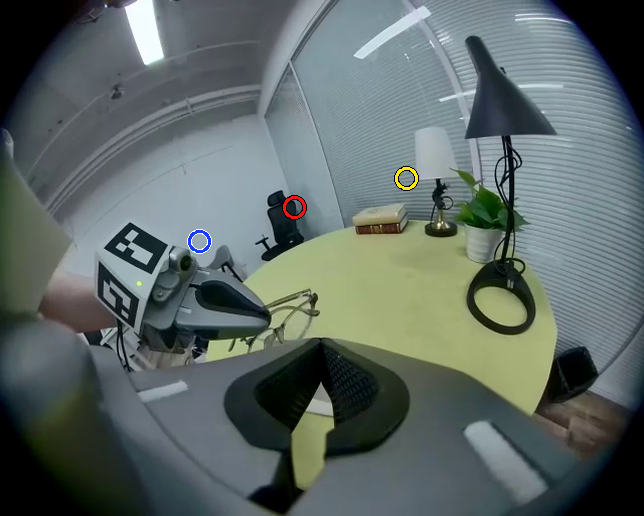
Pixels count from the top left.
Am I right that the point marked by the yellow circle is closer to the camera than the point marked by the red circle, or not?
yes

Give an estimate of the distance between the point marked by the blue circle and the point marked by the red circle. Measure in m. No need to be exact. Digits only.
1.5

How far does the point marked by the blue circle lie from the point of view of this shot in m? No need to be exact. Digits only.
1.9

